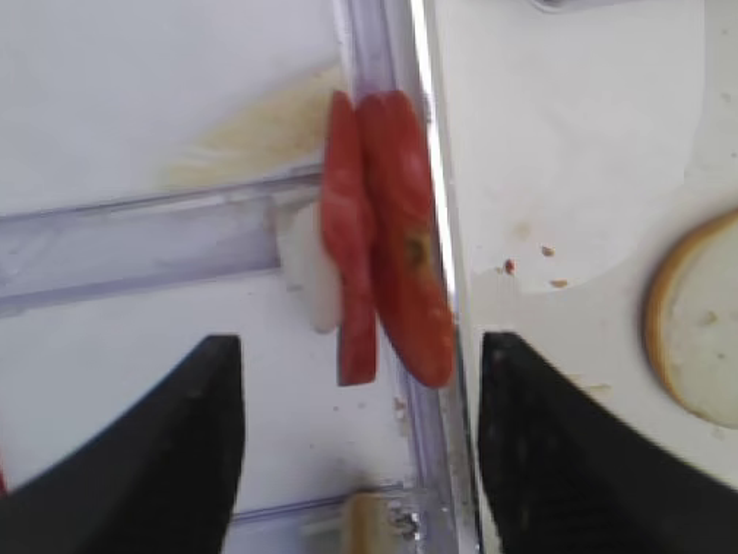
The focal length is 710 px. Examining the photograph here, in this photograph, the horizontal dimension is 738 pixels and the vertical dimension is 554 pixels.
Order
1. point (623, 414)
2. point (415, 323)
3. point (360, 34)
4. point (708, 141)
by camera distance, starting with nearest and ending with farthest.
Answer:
1. point (415, 323)
2. point (360, 34)
3. point (708, 141)
4. point (623, 414)

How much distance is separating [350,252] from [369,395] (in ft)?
0.320

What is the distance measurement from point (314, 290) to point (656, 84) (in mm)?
139

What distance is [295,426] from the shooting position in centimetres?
29.1

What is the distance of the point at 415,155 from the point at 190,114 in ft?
0.293

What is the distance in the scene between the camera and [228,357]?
0.107 m

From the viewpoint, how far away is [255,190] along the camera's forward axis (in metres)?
0.251

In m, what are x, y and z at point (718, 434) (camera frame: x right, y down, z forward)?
(0.144, 0.064, 0.306)

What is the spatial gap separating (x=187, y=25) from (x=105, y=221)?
75 millimetres

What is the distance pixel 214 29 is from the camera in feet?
0.752

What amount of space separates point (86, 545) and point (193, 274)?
0.205 m

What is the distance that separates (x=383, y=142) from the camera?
198mm

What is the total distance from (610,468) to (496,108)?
0.186m

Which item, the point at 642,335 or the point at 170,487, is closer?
the point at 170,487

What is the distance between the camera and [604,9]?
23.5 cm

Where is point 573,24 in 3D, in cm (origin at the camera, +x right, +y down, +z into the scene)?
(6.9, -8.5, 23.6)

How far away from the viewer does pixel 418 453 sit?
0.301 m

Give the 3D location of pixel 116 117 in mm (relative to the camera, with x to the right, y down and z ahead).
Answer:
(-85, -54, 238)

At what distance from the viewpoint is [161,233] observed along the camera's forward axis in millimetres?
255

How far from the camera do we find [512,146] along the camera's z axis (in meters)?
0.251

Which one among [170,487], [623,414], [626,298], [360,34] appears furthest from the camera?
[623,414]

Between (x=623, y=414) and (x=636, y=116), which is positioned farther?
(x=623, y=414)

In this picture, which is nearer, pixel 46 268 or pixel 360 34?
pixel 360 34
